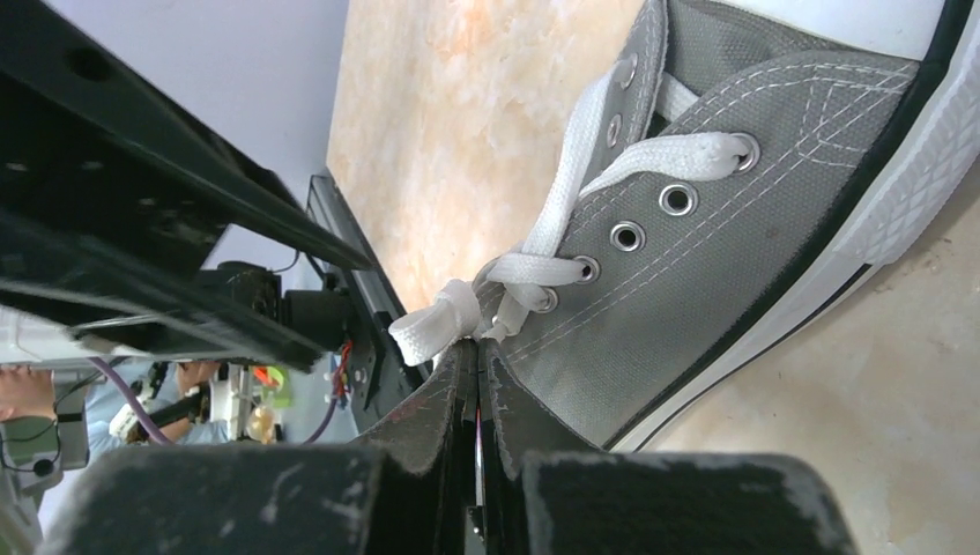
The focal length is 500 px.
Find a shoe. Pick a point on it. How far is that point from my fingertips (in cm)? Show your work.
Where the fingertips would meet: at (476, 350), depth ≈ 14.9 cm
Shoe: at (770, 147), depth ≈ 10.7 cm
Forward = object depth - fingertip depth = 10.7 - 14.9 = -4.2 cm
Right of the fingertips ≈ 6.5 cm
Down from the fingertips ≈ -4.9 cm
Straight-line distance = √(forward² + right² + down²) = √((-4.2)² + 6.5² + (-4.9)²) = 9.2 cm
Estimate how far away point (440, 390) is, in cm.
10.0
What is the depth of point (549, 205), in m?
0.136
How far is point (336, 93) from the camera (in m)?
0.633
